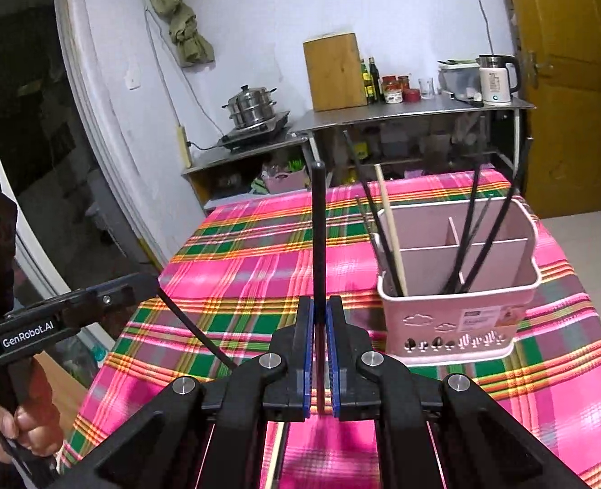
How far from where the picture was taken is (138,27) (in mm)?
984

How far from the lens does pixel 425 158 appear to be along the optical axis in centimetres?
139.9

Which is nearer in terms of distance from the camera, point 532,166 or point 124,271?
point 532,166

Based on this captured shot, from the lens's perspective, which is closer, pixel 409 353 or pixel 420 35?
pixel 409 353

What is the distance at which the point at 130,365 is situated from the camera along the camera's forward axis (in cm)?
37.0

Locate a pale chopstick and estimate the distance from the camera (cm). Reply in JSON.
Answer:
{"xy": [272, 465], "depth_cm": 21.5}

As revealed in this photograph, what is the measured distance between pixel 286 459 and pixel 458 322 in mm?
214

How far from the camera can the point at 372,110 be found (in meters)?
1.227

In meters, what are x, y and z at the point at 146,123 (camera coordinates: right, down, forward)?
(-0.799, -0.608, 1.169)

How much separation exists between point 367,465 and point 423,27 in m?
1.786

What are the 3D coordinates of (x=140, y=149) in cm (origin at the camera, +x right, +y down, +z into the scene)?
(-80.2, -46.2, 116.5)

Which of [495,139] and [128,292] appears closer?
[128,292]

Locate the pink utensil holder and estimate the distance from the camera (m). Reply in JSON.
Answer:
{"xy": [459, 320], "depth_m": 0.211}

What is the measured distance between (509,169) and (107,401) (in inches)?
69.05

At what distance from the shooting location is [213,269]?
524 millimetres

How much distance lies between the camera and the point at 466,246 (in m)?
0.208

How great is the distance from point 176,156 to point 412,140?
4.403ft

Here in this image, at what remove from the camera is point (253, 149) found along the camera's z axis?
1.283 meters

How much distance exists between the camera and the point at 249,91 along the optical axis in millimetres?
1286
